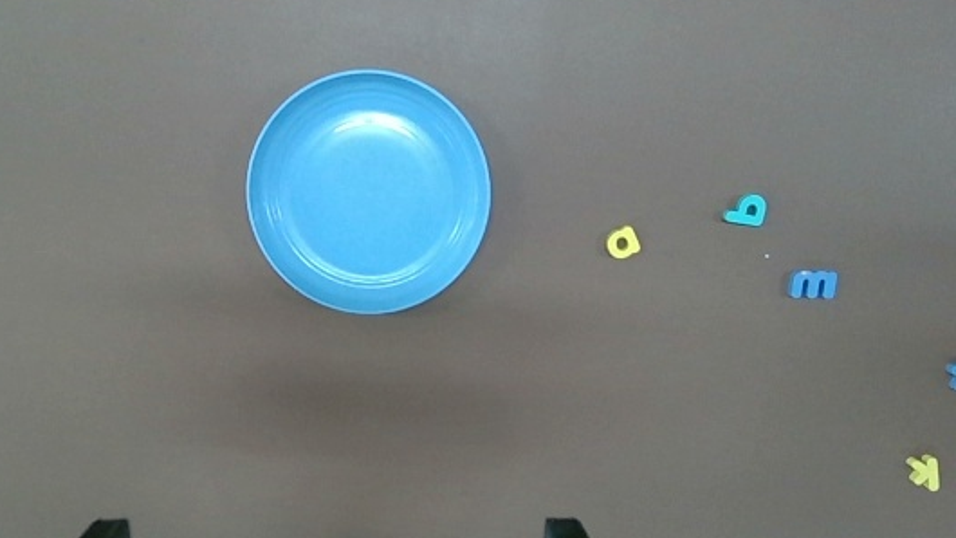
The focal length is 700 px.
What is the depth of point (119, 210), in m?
0.600
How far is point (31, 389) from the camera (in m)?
0.636
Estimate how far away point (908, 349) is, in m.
0.606
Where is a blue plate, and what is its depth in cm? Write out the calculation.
Position in the image: (368, 181)
Edges: (368, 71), (368, 313)
Apparent span = 313 - 71 = 242 px
Physical span ≈ 19.6 cm
Depth = focal length × physical span / apparent span = 700 × 19.6 / 242 = 56.7 cm
